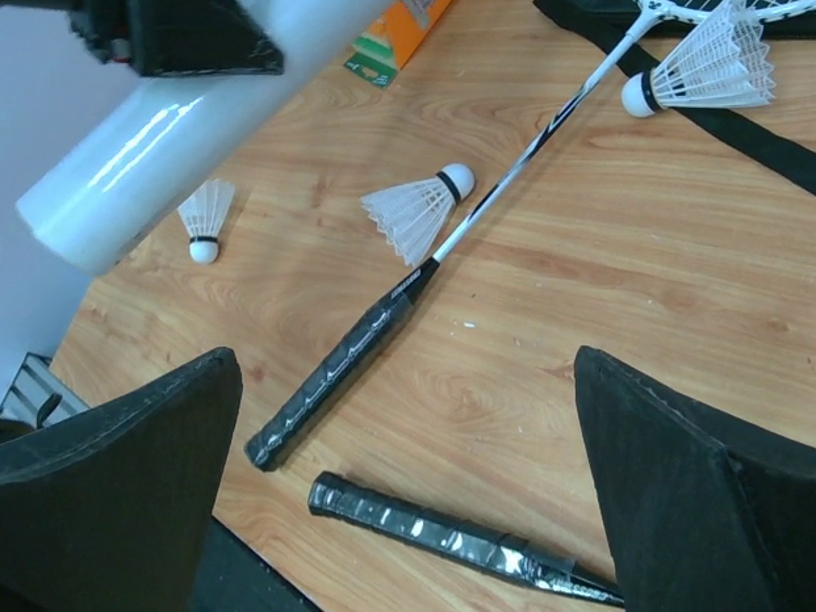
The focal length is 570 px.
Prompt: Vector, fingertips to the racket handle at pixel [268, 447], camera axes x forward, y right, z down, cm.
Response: (26.3, -9.6, 9.5)

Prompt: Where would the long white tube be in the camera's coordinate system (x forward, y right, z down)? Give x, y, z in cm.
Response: (31.4, -13.0, -9.2)

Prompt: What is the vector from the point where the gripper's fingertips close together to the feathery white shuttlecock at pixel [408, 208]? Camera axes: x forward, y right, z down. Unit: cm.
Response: (23.8, 0.6, -7.7)

